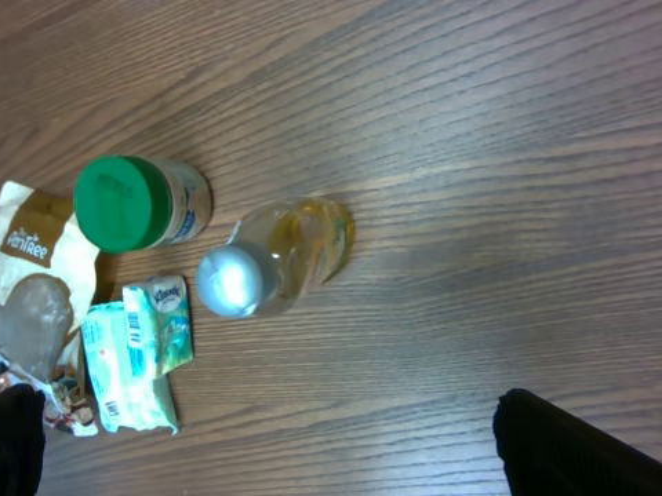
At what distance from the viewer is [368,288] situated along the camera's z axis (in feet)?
1.106

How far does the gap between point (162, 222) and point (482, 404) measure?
0.256m

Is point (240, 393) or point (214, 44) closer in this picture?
point (214, 44)

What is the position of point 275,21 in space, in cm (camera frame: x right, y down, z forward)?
(-4.2, -17.0, 33.0)

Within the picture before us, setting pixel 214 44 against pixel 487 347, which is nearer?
pixel 487 347

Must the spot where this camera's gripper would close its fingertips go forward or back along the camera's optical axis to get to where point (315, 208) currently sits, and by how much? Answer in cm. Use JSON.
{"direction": "forward", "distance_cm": 17.5}

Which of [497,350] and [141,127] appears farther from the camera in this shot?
[141,127]

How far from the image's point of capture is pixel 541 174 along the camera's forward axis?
300mm

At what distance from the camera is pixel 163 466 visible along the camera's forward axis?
0.405 meters

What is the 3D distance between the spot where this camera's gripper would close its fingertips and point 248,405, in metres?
0.303

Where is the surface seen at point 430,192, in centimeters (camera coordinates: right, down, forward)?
(6.8, -3.9, 31.8)

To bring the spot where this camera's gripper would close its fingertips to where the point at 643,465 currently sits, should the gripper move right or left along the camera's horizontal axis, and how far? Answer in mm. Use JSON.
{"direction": "right", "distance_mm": 54}

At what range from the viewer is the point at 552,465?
0.081m

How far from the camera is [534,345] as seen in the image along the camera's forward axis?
31.4 centimetres

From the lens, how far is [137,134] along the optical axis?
0.370 m

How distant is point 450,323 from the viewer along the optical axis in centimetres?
32.5

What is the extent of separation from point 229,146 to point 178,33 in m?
0.103

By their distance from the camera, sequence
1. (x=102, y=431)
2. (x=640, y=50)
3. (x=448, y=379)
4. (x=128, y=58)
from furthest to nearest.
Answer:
(x=102, y=431)
(x=128, y=58)
(x=448, y=379)
(x=640, y=50)

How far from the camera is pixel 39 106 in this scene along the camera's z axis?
1.285ft

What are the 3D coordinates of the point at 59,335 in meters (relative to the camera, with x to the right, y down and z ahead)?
(-0.239, 0.077, 0.369)

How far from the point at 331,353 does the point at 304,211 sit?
0.146 meters

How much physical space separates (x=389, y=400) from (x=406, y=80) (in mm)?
232

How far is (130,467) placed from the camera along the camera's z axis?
0.415 metres

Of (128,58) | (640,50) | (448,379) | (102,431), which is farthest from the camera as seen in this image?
(102,431)

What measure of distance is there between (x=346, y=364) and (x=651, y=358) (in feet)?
0.635

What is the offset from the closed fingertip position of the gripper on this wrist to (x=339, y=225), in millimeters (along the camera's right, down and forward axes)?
(16, -49, 203)
